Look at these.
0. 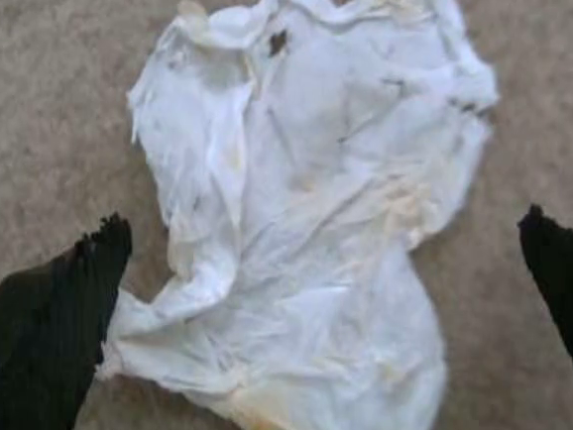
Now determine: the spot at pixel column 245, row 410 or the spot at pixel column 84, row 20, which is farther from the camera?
The spot at pixel column 84, row 20 is the farther one.
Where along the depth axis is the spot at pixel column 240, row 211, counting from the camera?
124 mm or so.
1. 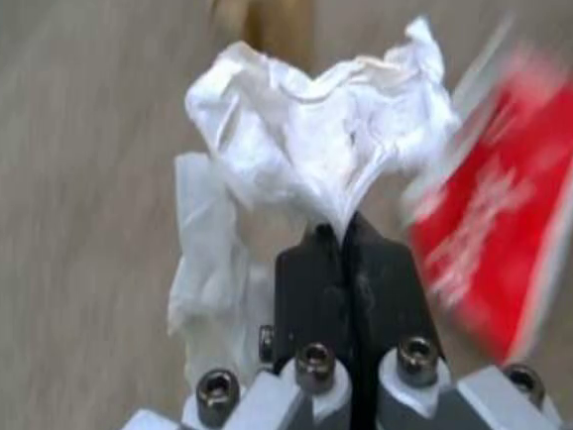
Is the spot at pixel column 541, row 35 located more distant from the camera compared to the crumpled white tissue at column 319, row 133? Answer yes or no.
Yes.
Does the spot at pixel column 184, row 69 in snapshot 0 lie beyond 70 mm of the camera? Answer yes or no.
Yes.
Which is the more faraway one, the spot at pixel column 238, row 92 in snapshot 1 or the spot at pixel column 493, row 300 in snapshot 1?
The spot at pixel column 493, row 300 in snapshot 1 is the more distant one.
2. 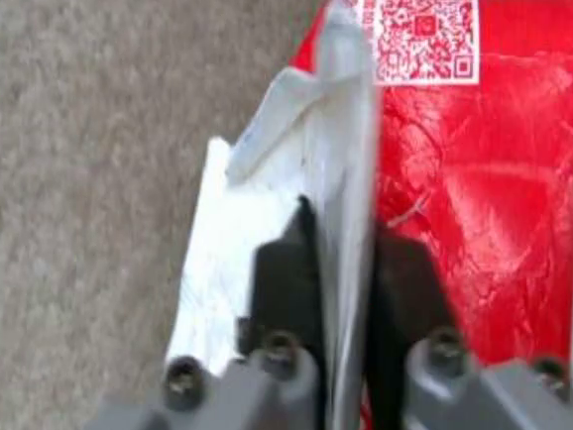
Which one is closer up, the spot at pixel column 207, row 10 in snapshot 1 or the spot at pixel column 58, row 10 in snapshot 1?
The spot at pixel column 207, row 10 in snapshot 1 is in front.
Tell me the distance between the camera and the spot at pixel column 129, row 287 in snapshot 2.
138 mm, roughly.
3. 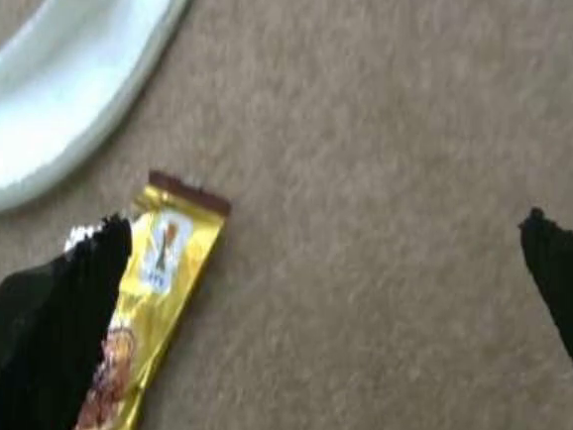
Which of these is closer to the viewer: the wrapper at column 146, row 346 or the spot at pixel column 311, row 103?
the wrapper at column 146, row 346
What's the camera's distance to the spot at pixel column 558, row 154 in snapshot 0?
It's roughly 134 mm from the lens.
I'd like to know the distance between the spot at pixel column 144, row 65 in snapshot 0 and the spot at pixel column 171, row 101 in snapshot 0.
About 24 mm apart.
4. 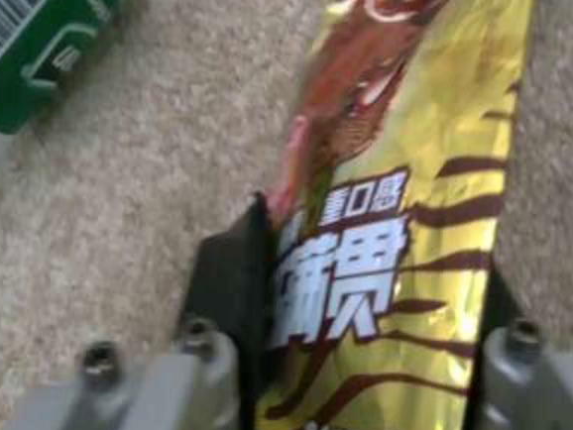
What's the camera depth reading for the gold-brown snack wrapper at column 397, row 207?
Approximately 96 mm.
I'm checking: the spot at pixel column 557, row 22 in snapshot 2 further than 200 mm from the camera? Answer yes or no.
No.
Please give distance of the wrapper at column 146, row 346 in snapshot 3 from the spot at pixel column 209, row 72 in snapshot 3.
That's roughly 141 mm.
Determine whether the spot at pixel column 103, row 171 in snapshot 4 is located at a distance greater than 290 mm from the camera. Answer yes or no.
No.
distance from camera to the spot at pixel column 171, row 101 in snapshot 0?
137 mm, roughly.
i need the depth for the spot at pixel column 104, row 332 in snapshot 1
I'd say 338 mm.
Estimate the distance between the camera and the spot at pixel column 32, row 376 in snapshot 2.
It's roughly 138 mm from the lens.
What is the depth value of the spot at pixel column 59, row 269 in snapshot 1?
That's 377 mm.
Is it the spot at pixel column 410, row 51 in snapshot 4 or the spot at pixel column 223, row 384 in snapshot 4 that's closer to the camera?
That's the spot at pixel column 223, row 384 in snapshot 4.
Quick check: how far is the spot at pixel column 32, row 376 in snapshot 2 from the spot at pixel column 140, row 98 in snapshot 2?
Straight line: 70 mm.
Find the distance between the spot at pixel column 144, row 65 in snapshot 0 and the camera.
154 mm or so.
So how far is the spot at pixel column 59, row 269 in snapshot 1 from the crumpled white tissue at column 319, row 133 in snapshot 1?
About 312 mm apart.
